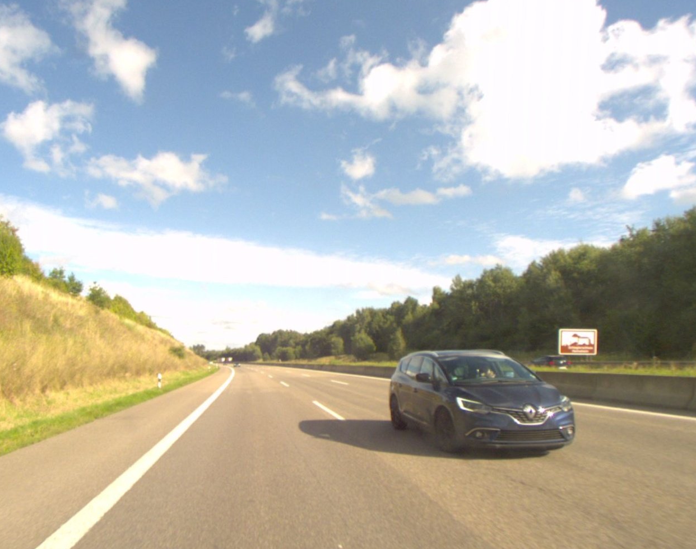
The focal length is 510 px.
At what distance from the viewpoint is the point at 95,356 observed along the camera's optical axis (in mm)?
25022

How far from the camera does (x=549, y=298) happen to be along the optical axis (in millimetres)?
84497

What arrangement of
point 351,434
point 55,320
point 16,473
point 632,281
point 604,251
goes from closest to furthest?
1. point 16,473
2. point 351,434
3. point 55,320
4. point 632,281
5. point 604,251

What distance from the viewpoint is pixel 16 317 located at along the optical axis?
26.8m

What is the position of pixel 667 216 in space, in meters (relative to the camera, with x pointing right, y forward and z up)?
(36.50, 71.57, 5.75)

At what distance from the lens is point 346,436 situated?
1055cm

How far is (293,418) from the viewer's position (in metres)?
13.9

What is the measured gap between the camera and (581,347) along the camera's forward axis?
53.9m

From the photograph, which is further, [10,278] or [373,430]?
[10,278]

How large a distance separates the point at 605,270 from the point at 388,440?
84.0 metres

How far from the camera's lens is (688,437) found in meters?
10.4

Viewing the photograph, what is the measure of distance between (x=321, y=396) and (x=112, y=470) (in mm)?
14761

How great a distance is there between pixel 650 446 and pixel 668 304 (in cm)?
6444

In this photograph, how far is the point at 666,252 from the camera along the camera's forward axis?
67465 mm

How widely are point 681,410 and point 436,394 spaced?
7.45m

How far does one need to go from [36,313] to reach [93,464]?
89.7 ft

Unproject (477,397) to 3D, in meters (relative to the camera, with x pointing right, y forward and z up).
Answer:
(2.39, 10.31, -2.45)

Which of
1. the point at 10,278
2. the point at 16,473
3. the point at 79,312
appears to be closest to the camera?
the point at 16,473

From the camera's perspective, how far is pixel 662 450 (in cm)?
916

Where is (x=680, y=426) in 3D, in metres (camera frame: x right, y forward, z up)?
(6.80, 11.90, -3.34)

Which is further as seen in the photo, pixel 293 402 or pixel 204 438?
pixel 293 402

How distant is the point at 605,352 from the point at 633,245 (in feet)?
69.1

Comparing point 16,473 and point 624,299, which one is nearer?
point 16,473
